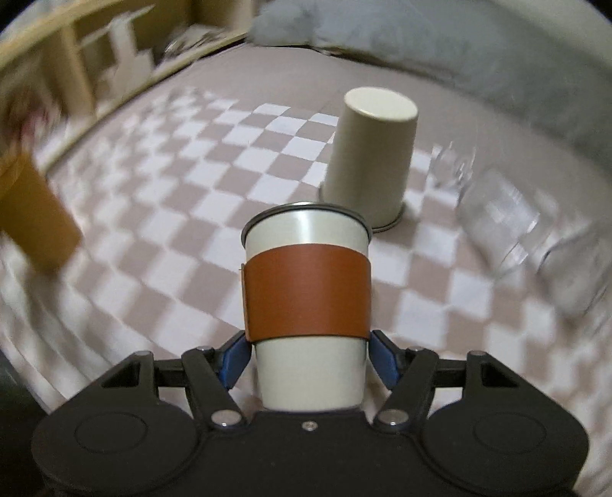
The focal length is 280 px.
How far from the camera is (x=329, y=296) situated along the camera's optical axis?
0.111 metres

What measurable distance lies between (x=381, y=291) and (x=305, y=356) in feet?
0.406

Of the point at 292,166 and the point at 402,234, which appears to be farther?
the point at 292,166

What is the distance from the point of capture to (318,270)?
112 millimetres

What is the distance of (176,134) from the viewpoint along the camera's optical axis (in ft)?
1.051

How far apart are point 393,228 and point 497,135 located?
0.543m

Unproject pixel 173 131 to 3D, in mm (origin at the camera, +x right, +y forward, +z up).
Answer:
(-189, 323, 182)

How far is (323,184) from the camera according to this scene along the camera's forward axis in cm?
26.3

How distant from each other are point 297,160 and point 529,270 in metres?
0.274

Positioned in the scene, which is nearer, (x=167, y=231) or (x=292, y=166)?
(x=167, y=231)

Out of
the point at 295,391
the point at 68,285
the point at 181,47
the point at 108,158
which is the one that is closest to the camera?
the point at 295,391

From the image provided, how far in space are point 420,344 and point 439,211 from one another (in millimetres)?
141

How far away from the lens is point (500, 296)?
0.707 ft

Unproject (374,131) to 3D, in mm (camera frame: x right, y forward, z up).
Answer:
(43, 178, 92)

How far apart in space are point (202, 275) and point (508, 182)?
0.914ft

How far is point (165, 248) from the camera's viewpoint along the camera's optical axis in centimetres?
22.8

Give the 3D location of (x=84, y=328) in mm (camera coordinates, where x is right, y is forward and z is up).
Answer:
(-198, 184, -55)

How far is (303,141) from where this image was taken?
0.314m

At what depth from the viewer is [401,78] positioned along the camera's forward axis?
2.117 feet

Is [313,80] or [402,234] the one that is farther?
[313,80]

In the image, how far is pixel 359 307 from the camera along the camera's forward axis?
11.8cm

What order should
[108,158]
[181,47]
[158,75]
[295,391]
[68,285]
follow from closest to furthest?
[295,391]
[68,285]
[108,158]
[158,75]
[181,47]

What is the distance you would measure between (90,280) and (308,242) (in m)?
0.225
